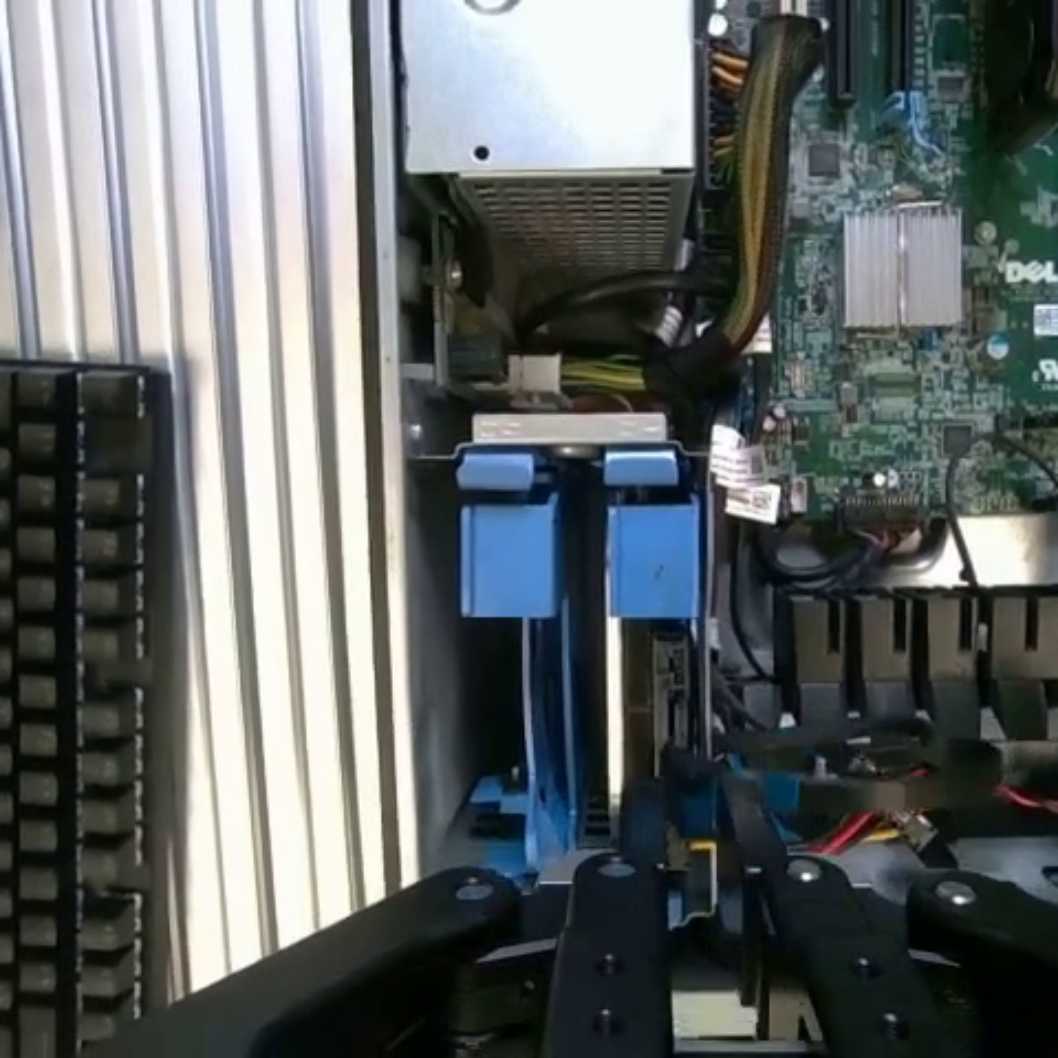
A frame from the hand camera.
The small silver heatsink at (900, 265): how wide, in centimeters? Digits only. 4.5
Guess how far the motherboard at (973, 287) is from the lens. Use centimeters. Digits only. 33.1
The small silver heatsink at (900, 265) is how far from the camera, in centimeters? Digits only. 32.4
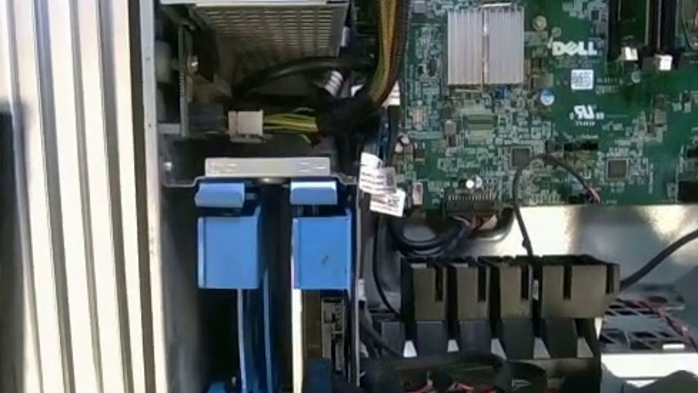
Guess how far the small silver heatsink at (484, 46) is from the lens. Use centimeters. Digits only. 32.2
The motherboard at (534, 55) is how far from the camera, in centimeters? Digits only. 33.0
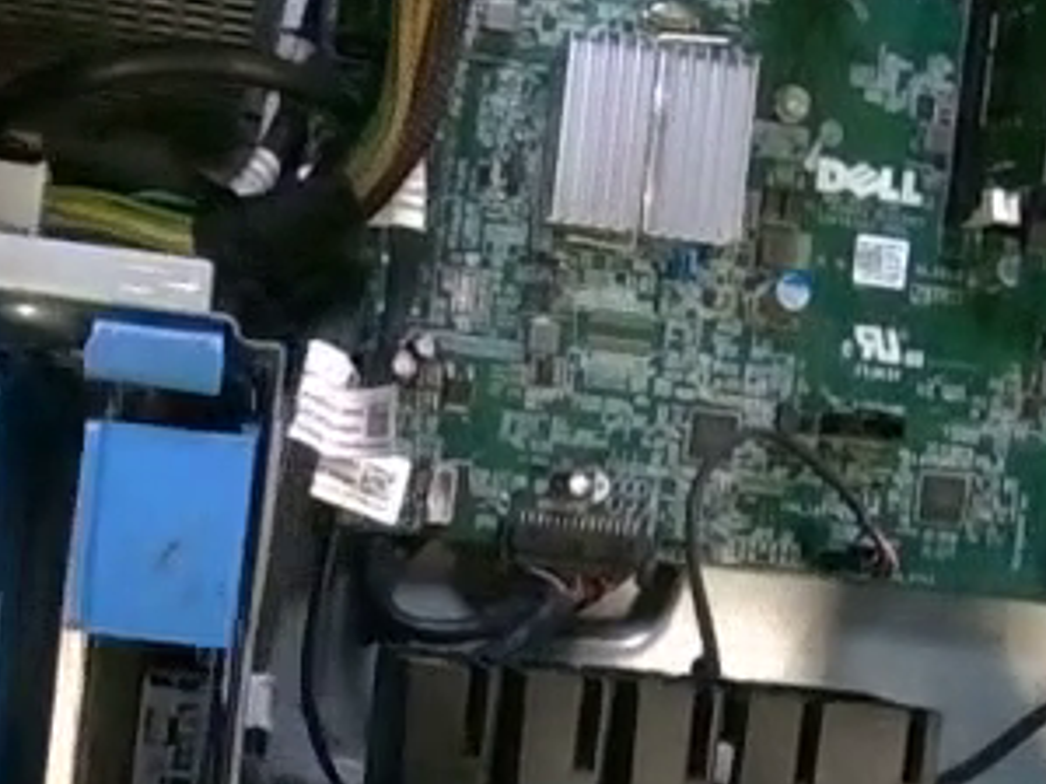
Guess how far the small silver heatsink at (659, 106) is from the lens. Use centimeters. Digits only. 30.4
